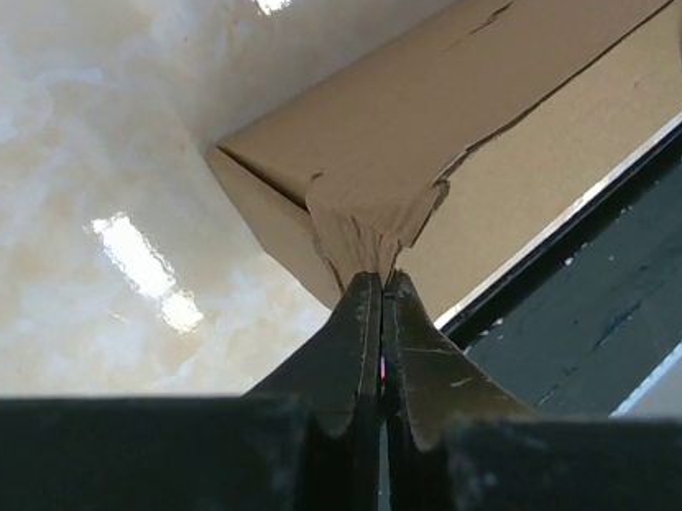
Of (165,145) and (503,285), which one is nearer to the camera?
(165,145)

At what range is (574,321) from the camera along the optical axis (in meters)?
0.36

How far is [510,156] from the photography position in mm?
185

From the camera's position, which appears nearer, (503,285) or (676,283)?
(503,285)

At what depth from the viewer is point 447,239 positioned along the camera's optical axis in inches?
7.20

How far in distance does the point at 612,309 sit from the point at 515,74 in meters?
0.24

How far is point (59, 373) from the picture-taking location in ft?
0.80

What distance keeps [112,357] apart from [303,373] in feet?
0.59

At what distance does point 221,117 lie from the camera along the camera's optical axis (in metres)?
0.24

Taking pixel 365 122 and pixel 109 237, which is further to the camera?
pixel 109 237

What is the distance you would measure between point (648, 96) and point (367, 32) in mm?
112

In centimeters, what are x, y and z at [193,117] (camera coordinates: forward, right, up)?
(23.7, -5.4, 5.1)

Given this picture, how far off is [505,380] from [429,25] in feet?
0.64

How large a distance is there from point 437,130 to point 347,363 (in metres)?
0.09

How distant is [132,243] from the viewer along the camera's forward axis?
0.24 meters

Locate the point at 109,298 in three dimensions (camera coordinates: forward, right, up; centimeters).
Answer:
(24.4, -8.5, -1.5)

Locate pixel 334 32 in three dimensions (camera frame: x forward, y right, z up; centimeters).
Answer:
(25.1, -0.3, 8.9)

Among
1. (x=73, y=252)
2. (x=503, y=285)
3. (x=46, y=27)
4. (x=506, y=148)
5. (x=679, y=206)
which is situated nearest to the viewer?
(x=506, y=148)

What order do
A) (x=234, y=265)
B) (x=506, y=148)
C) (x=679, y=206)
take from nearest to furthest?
(x=506, y=148) → (x=234, y=265) → (x=679, y=206)

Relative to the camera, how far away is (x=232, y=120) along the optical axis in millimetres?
244

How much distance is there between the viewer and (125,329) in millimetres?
250

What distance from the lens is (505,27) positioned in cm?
21.2

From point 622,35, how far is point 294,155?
3.87 inches
